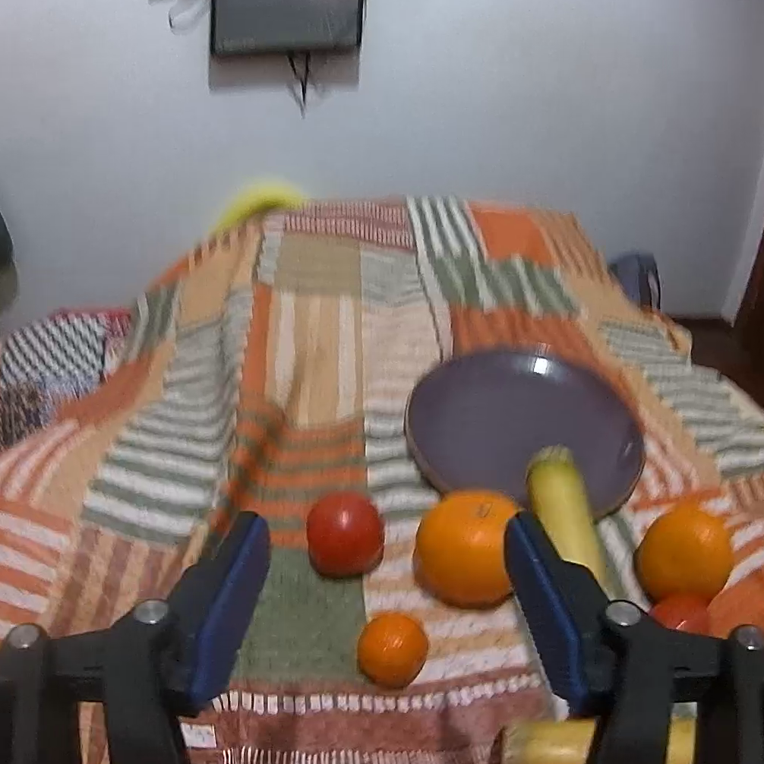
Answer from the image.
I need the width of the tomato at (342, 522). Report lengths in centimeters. ~4.5 cm.
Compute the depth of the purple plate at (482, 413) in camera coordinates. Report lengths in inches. ~15.0 in.
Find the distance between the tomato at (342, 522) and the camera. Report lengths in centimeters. ~25.9 cm.
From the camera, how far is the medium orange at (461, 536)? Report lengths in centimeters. ~23.8 cm.
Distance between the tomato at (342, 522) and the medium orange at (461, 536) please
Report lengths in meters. ~0.068 m.
